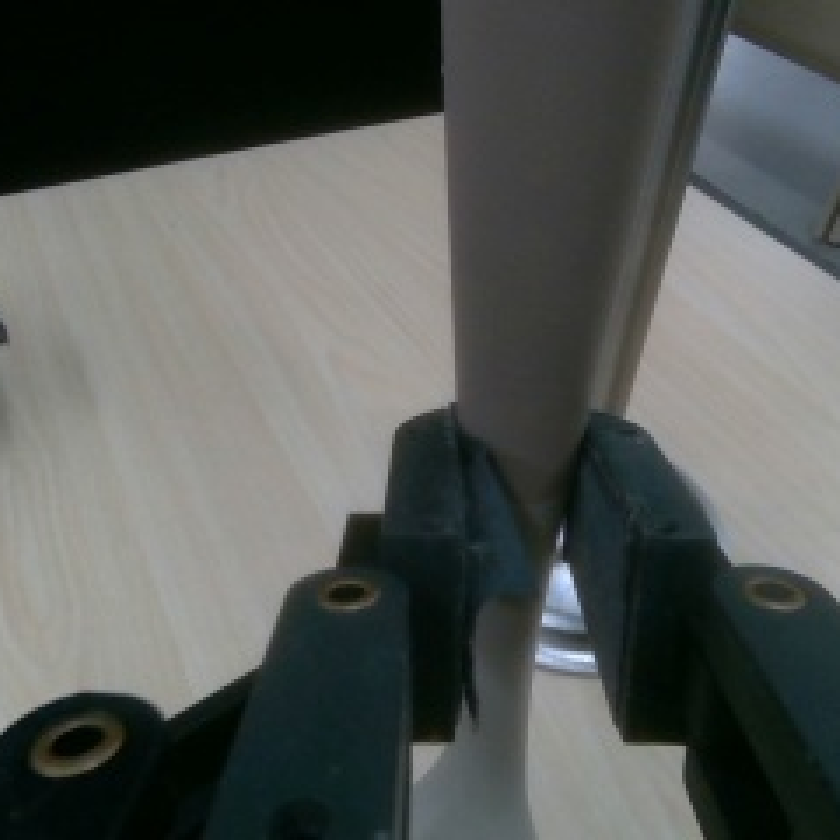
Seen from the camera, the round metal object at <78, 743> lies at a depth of 7 centimetres.
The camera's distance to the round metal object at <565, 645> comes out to 32 centimetres.
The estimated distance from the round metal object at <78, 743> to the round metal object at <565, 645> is 27 centimetres.
